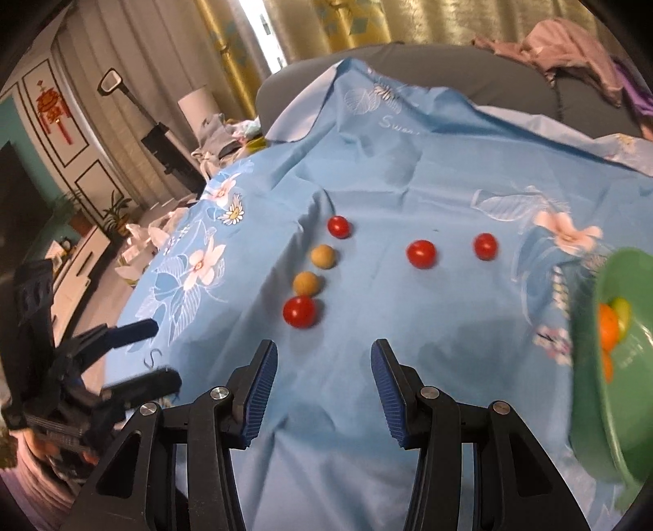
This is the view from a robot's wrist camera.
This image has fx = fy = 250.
Roughly how much farther back than the spot at pixel (125, 353) is the spot at pixel (184, 108) in millimetres?
523 mm farther.

What is the Euclidean distance between the spot at pixel (260, 436) and the spot at pixel (389, 458) in millimetres?
Roughly 90 mm in a straight line.

Give me the depth of the spot at pixel (498, 377). Use millimetres.
Close to 151 mm.

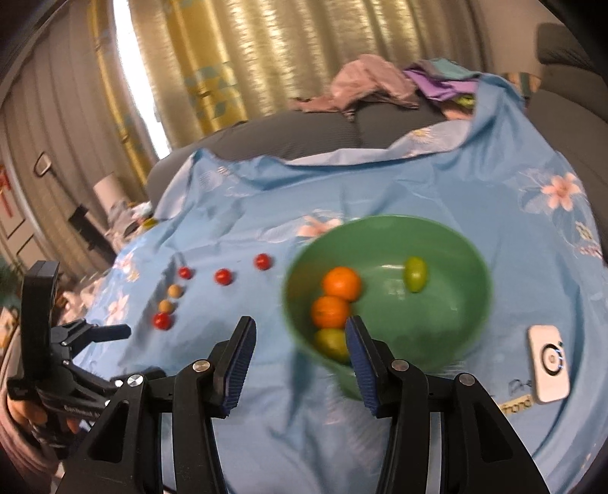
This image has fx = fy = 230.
Roughly how much farther back than the spot at pixel (405, 146) is the spot at pixel (263, 157) in millimetres?
81 mm farther.

What is the Euclidean distance between the spot at pixel (263, 157) and the spot at pixel (362, 457) in millimetres?
Roughly 651 mm in a straight line.

Give me the depth of the spot at pixel (246, 345). Use millimetres.
Close to 96 mm.

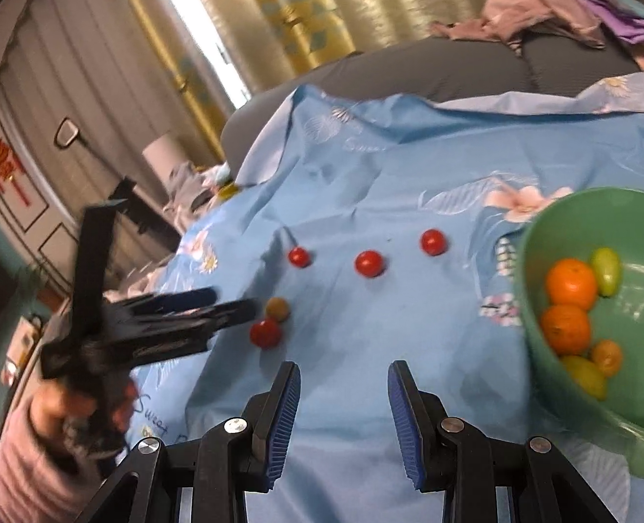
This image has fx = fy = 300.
Roughly how much farther back than the spot at pixel (156, 323) is the spot at pixel (216, 163) in millimetres?
1148 mm farther.

What is the Euclidean distance between the spot at pixel (162, 323) and the spot at pixel (598, 333) in millimetres?
Roughly 315 mm in a straight line.

Give me the depth of the spot at pixel (400, 233). Use millimetres.
Close to 346 mm.

